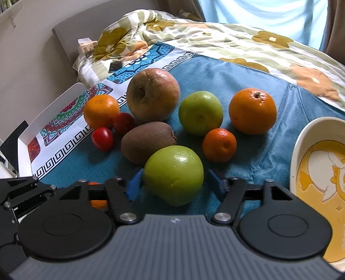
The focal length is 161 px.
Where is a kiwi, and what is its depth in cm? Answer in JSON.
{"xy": [148, 141], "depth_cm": 16.6}
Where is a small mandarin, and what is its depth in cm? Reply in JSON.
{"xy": [219, 145], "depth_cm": 15.6}
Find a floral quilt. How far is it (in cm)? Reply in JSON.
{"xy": [215, 39], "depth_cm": 84.7}
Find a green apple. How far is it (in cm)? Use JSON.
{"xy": [173, 174], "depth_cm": 12.5}
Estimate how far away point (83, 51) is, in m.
0.913
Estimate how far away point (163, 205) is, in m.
0.152
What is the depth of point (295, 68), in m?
0.560
